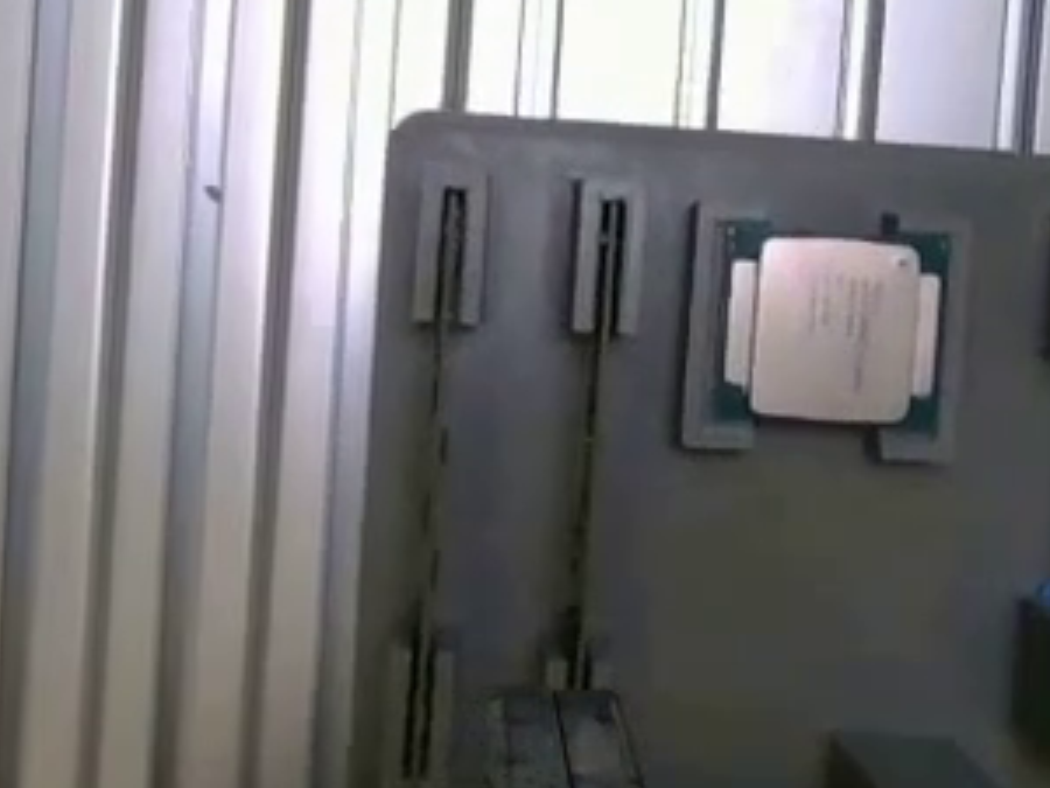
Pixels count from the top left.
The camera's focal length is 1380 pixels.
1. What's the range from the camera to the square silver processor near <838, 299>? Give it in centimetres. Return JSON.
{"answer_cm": 31.9}
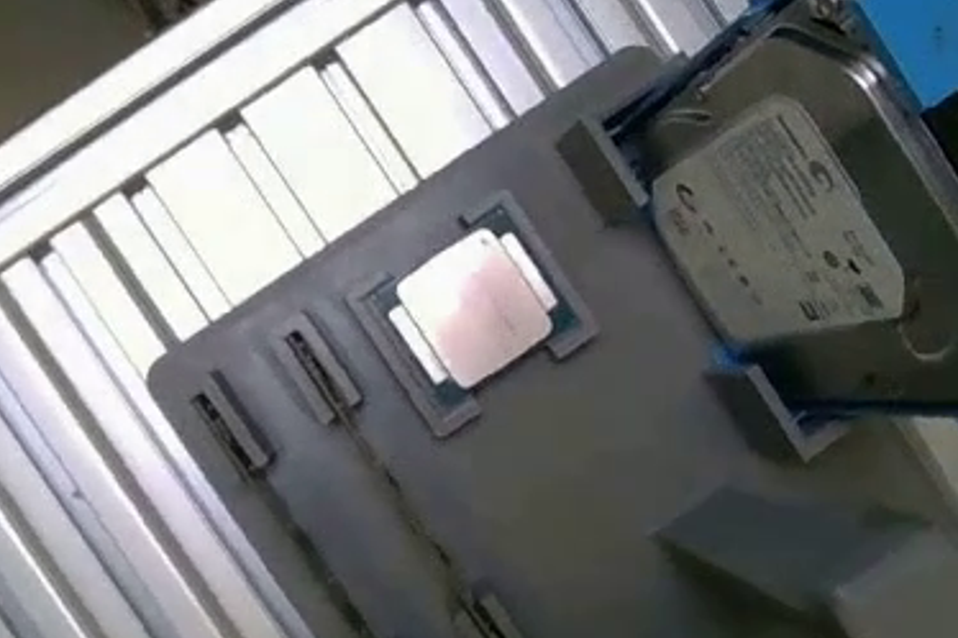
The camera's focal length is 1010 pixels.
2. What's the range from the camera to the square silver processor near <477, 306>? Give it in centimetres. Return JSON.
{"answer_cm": 33.0}
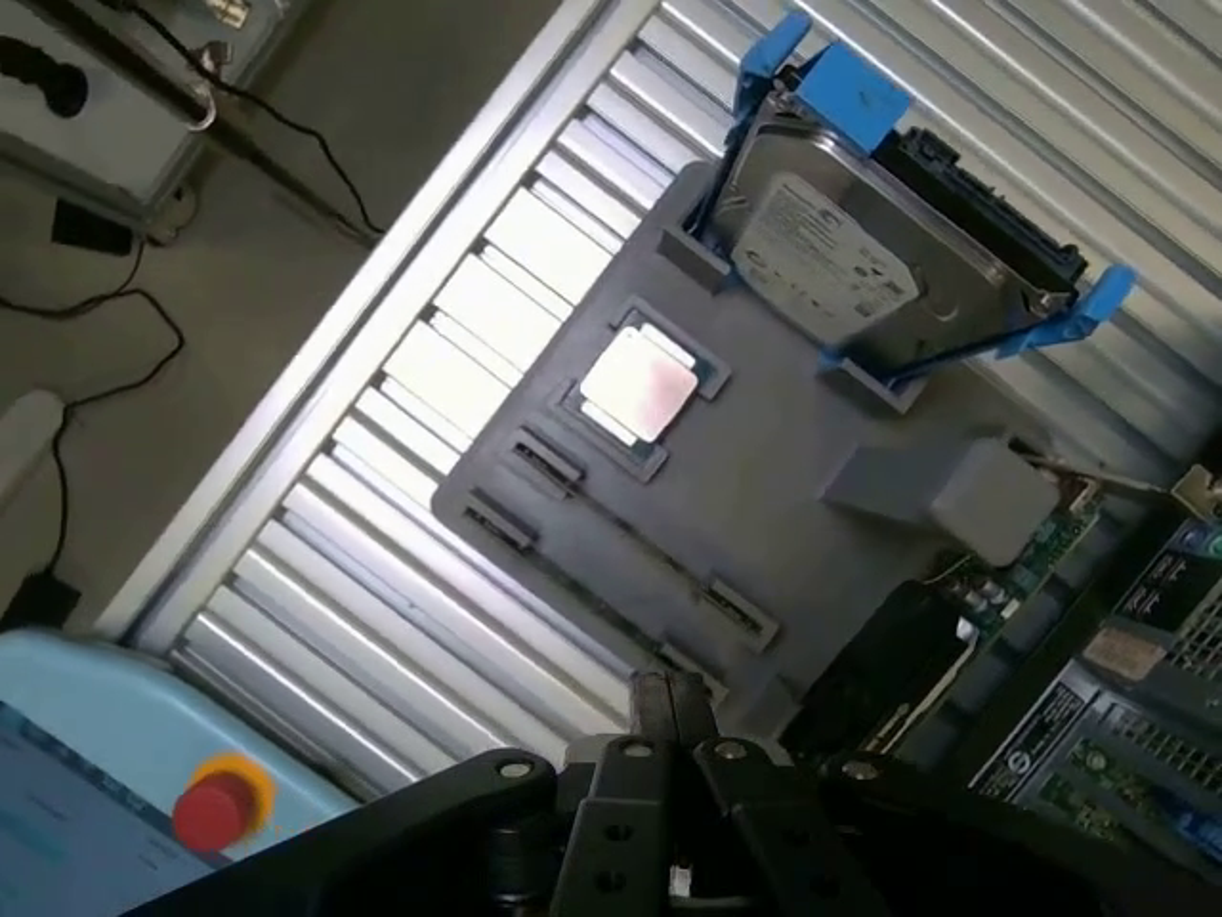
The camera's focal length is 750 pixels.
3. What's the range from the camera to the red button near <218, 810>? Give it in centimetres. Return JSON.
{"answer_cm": 30.1}
